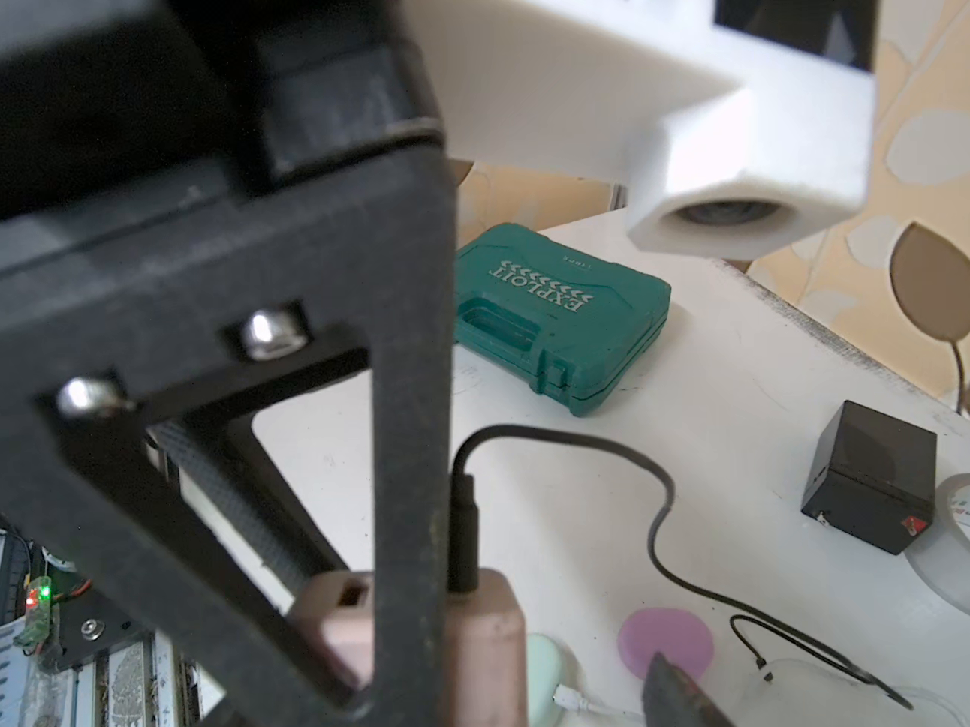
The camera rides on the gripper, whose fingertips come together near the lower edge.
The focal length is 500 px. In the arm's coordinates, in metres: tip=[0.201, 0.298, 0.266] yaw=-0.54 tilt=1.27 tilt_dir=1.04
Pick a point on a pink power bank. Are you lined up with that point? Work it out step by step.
Pink power bank: at (489, 675)
Where the gripper would land if lowered vertically: (457, 701)
Error right in the picture ≈ 0.006 m
Error up in the picture ≈ -0.002 m
Picture right, in the arm's axes = (cos(yaw), sin(yaw)) = (cos(-0.54), sin(-0.54)) = (0.858, -0.514)
Picture up, in the arm's axes = (-sin(yaw), cos(yaw)) = (0.514, 0.858)
Move = error right × picture right + error up × picture up = 0.006 × (0.858, -0.514) + (-0.002) × (0.514, 0.858) = (0.004, -0.005) m
Goal = tip + move = (0.201, 0.298) + (0.004, -0.005) = (0.205, 0.293) m
Distance to move = √(0.004² + (-0.005)²) = 0.006 m
Lined up (within 0.02 m)? 0.006 < 0.02, so yes
